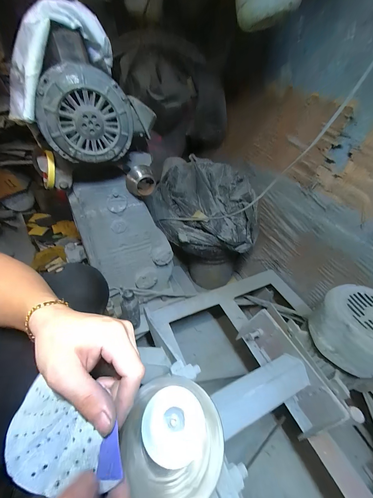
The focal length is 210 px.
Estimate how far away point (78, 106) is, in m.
0.392
